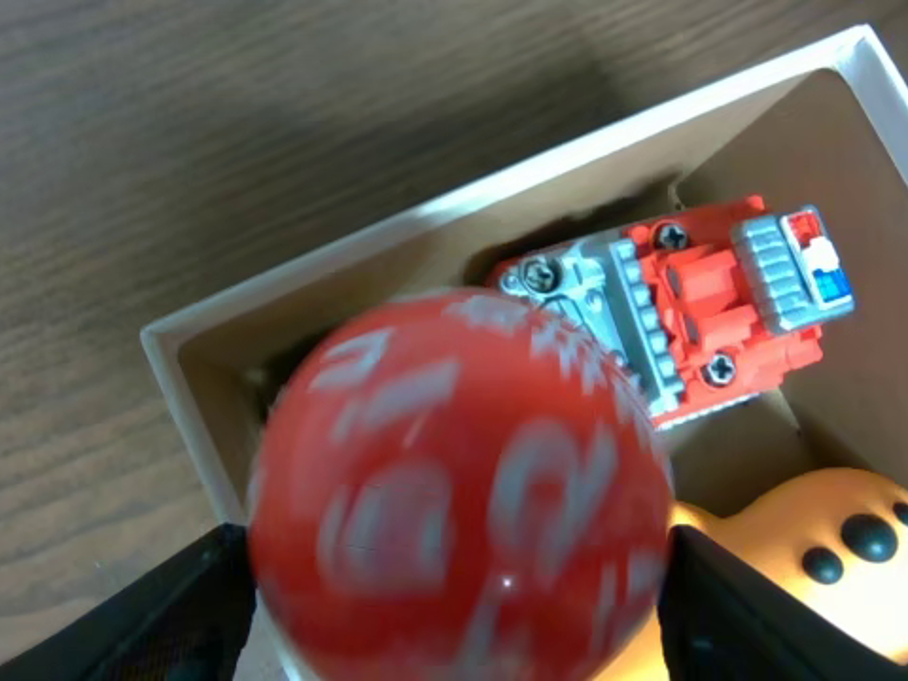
### Would a 10 centimetres advance of the TCP along its approach vector fall short of the orange toy near <888, 589>? (yes/no)
no

### I need to point straight at the orange toy near <888, 589>. How much left/right, how much up/down? Use a full sentence.
Aiming the tool tip at the orange toy near <888, 589> without moving forward requires 12.1 centimetres to the right and 6.2 centimetres down.

